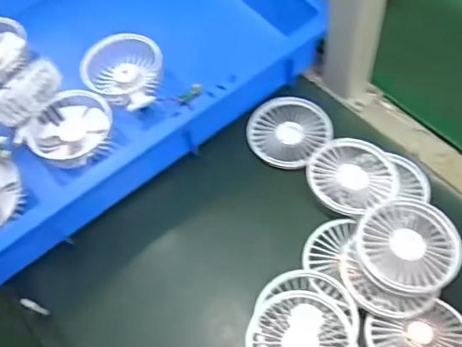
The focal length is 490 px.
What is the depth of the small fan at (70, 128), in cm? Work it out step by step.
Edge pixels: (41, 158), (104, 99)
Physical size ~ 9.5 cm
Size in pixels = sqrt((104 - 41)**2 + (158 - 99)**2) = 86 px
Depth = focal length * physical size / size in pixels = 490 * 9.5 / 86 = 54.1 cm
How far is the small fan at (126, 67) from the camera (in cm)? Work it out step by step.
Edge pixels: (79, 72), (162, 72)
Physical size ~ 9.6 cm
Size in pixels = 162 - 79 = 83 px
Depth = focal length * physical size / size in pixels = 490 * 9.6 / 83 = 56.7 cm
